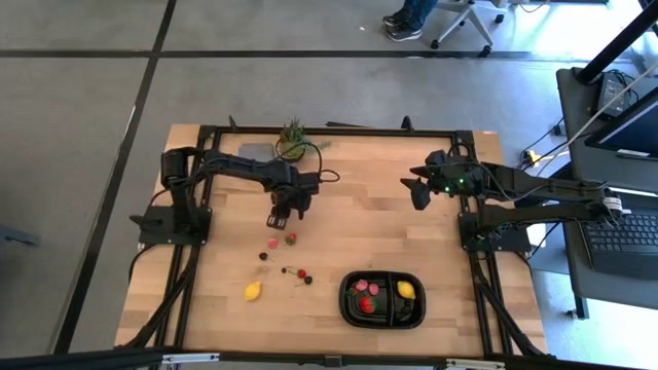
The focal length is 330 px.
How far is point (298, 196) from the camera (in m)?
0.974
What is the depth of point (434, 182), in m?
0.824
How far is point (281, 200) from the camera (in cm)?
93.8
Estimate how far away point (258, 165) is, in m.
0.796
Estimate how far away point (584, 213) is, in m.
0.763
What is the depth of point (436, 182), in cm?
82.0
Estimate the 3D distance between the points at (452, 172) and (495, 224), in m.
0.282
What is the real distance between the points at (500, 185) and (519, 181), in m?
0.044
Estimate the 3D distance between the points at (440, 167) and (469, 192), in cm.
8.9
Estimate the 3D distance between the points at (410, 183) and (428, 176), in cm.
7.4
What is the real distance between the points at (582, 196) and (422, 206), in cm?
33.2
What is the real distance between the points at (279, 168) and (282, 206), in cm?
18.1
